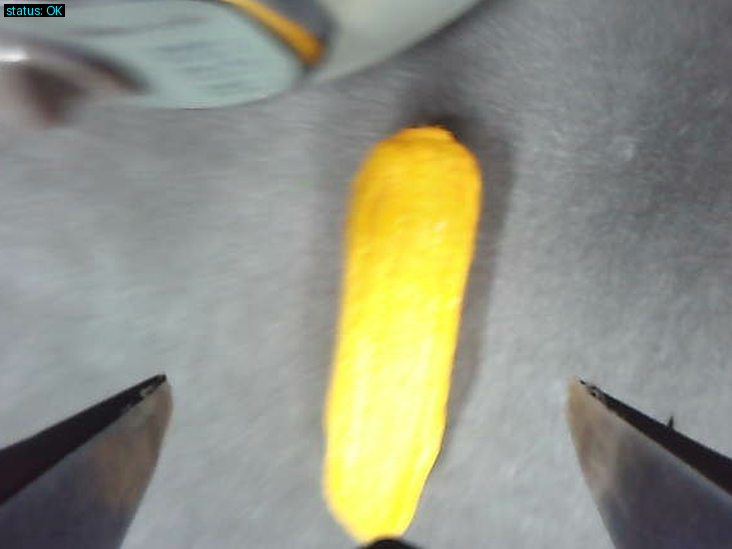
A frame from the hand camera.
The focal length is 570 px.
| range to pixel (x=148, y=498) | 9 in |
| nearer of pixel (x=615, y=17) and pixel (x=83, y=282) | pixel (x=615, y=17) |
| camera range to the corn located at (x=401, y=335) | 7 in |
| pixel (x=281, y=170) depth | 9 in |
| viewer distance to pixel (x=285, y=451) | 9 in |
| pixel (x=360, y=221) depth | 7 in |
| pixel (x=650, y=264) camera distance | 8 in |
